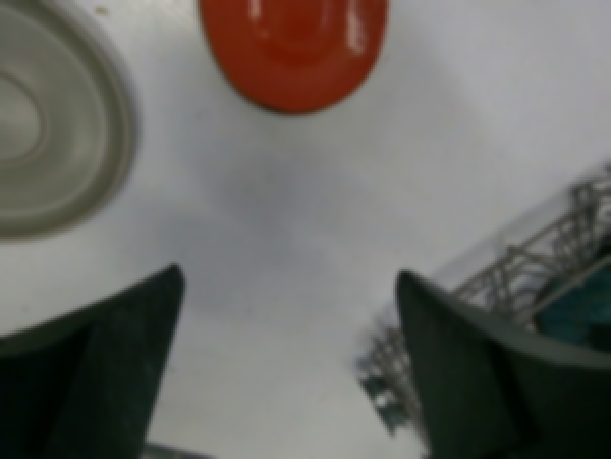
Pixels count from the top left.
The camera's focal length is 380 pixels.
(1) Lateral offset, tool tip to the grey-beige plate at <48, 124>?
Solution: Best guess: 14.4 centimeters to the left.
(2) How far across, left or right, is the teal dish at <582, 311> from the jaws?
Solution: I'd say 28.5 centimeters to the right.
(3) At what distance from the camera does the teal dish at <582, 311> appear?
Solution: Depth: 37.1 centimeters.
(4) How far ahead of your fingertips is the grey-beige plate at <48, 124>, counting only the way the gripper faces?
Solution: About 10.1 centimeters along the axis.
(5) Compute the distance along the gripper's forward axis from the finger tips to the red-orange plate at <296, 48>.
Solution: 15.6 centimeters from the fingertips.
